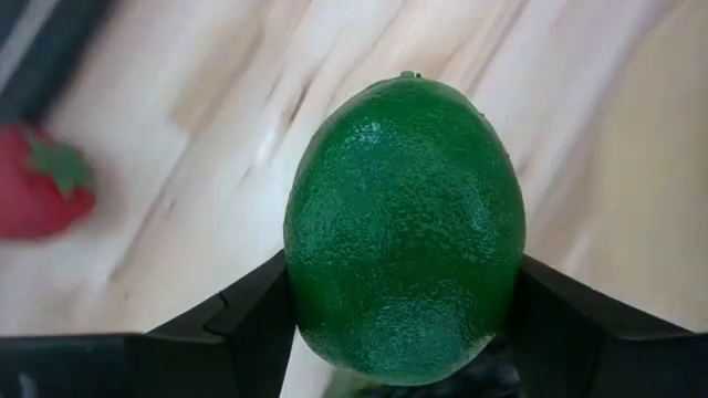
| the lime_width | 5.9 centimetres |
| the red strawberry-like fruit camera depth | 19.1 centimetres |
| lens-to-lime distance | 8.0 centimetres |
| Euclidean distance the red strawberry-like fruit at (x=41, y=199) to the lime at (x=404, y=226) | 21.2 centimetres |
